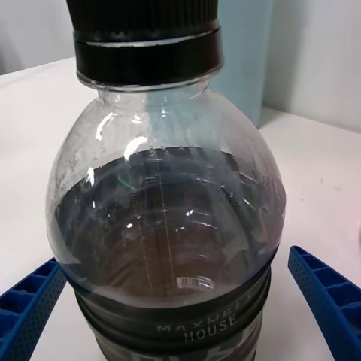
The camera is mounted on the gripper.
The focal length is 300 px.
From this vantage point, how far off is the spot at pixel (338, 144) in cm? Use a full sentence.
The range from the camera to the spot at pixel (338, 144) is 33.9 centimeters.
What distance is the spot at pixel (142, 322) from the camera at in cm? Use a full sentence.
The estimated depth of the spot at pixel (142, 322) from the camera is 8.0 centimeters.
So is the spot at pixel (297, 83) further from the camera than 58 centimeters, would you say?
No
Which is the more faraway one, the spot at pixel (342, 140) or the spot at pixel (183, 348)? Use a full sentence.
Of the spot at pixel (342, 140) and the spot at pixel (183, 348), the more remote from the camera is the spot at pixel (342, 140).
